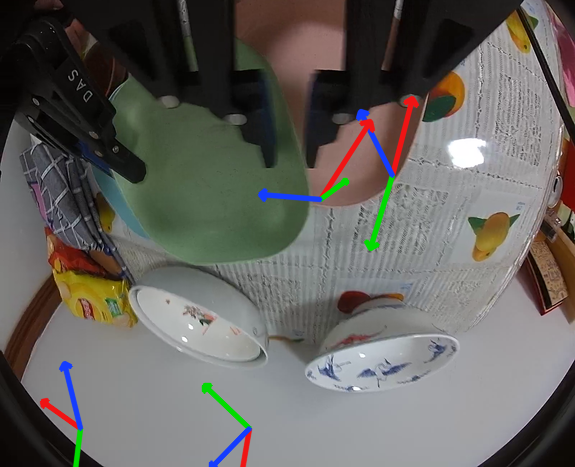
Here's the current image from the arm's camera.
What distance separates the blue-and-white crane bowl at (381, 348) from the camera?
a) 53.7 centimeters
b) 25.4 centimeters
b
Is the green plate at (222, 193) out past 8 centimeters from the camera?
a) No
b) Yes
b
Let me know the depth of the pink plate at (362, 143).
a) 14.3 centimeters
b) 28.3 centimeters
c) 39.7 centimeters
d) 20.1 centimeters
a
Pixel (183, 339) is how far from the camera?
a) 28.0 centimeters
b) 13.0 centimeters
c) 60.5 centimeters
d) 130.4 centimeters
a
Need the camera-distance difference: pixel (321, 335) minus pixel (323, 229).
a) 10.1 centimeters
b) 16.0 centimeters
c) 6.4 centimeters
a
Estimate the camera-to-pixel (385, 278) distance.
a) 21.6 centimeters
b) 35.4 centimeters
a
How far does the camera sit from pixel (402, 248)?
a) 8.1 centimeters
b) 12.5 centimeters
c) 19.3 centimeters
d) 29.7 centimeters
c
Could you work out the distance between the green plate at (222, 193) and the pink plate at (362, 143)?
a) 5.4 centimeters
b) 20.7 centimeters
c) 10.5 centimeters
c
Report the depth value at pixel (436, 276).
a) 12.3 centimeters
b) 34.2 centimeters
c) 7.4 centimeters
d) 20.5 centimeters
d
